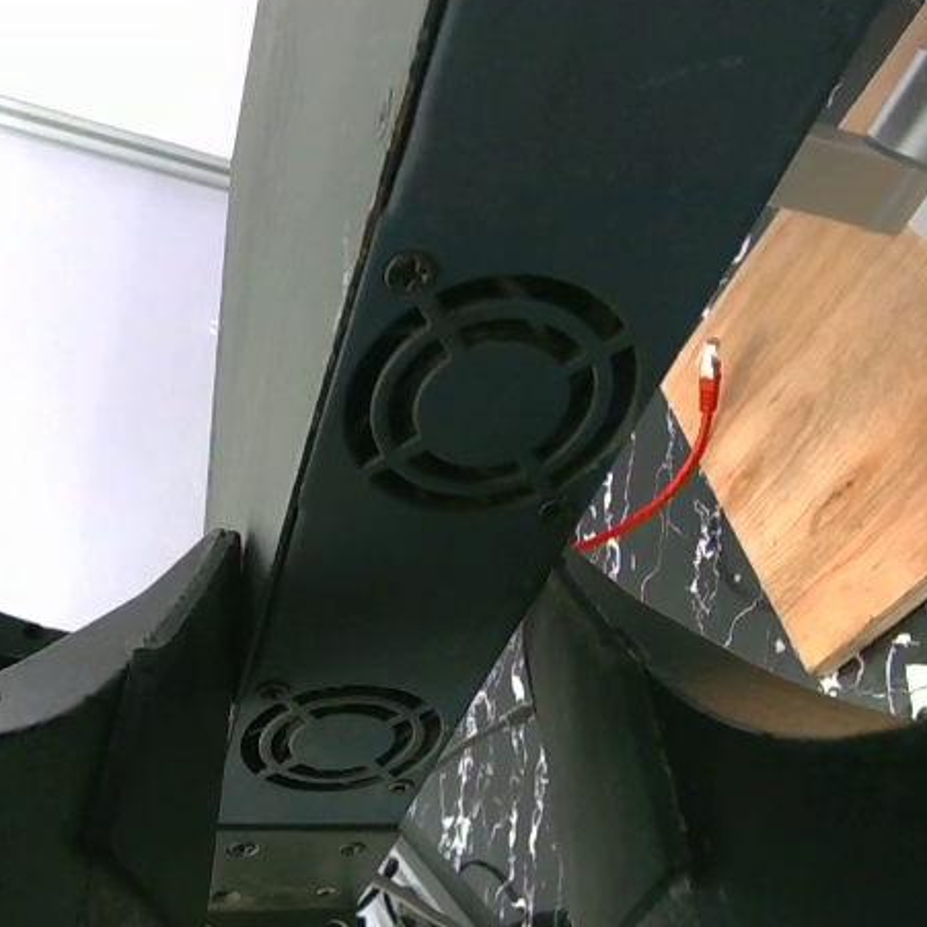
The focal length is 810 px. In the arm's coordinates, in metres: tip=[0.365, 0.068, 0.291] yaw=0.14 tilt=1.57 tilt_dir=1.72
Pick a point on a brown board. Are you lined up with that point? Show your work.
Brown board: at (874, 455)
Where the gripper would land if lowered vertically: (386, 547)
Offset right in the image: about -0.068 m, ignoring height (the point only appears right of the landing spot because of the viewpoint)
Offset up in the image: about 0.150 m
Image right, in the arm's axes = (cos(yaw), sin(yaw)) = (cos(0.14), sin(0.14)) = (0.990, 0.140)
Image up, in the arm's axes = (-sin(yaw), cos(yaw)) = (-0.140, 0.990)
Move = offset right * image right + offset up * image up = -0.068 * (0.990, 0.140) + 0.150 * (-0.140, 0.990) = (-0.088, 0.139) m
Goal = tip + move = (0.365, 0.068) + (-0.088, 0.139) = (0.277, 0.207) m
Distance to move = sqrt((-0.088)^2 + 0.139^2) = 0.165 m
Lined up (within 0.02 m)? 0.165 >= 0.02, so no
